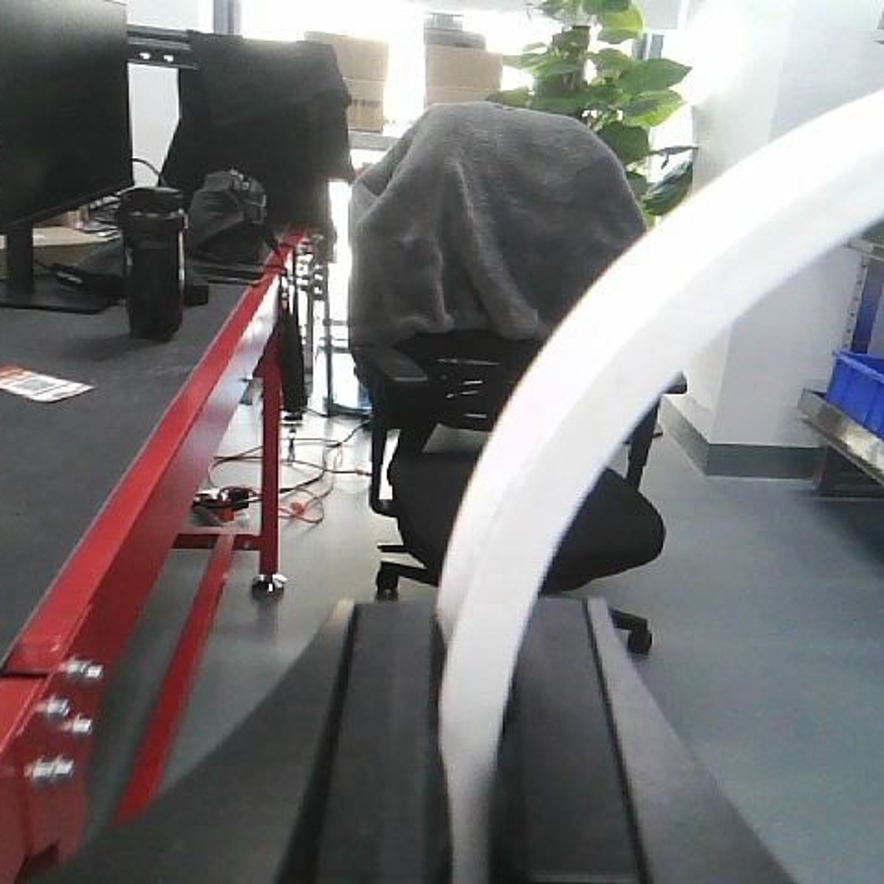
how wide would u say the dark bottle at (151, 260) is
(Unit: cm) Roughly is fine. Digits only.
7

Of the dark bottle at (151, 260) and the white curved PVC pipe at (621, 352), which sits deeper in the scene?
dark bottle

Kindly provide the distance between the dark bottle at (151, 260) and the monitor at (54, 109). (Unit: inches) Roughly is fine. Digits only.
11

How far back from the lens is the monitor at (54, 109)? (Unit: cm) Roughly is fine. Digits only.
128

